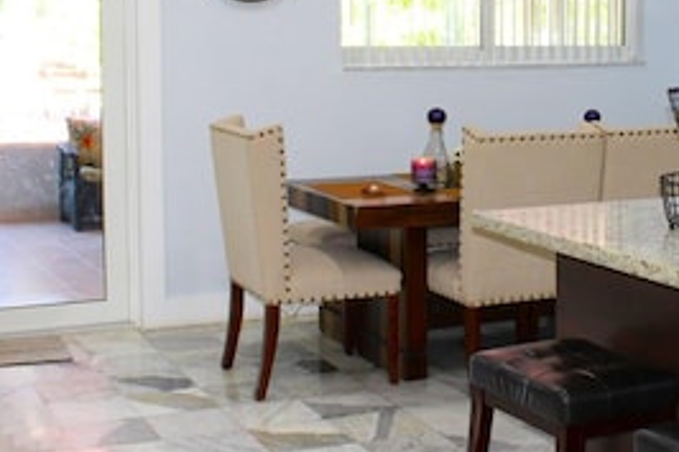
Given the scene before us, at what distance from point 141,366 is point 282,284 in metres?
0.87

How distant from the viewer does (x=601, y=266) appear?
138 inches

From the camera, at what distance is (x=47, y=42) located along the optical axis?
6.37 m

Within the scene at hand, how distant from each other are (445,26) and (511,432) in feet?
8.79

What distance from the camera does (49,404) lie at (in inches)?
210

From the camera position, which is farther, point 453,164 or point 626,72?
point 626,72

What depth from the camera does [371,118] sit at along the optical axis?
6716 millimetres

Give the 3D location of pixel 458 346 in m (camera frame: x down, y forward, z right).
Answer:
(0.51, 6.07, 0.51)

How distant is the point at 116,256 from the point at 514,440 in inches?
98.2

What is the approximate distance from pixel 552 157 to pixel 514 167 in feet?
0.56

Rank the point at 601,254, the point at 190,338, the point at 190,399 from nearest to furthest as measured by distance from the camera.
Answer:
the point at 601,254, the point at 190,399, the point at 190,338

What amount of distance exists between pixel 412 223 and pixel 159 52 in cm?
162

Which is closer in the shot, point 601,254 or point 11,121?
point 601,254

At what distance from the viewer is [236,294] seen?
18.6ft

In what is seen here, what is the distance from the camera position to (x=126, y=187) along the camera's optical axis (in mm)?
6532

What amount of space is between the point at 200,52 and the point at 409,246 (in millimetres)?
1533

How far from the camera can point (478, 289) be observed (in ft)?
17.5

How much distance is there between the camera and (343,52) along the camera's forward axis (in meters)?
6.67

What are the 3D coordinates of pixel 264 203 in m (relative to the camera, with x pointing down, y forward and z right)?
(-0.09, 5.21, -0.27)

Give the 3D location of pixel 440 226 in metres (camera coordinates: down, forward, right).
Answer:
(0.00, 5.41, 0.39)

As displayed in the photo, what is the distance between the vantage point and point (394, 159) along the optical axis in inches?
267

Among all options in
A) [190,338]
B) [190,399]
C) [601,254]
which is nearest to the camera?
[601,254]
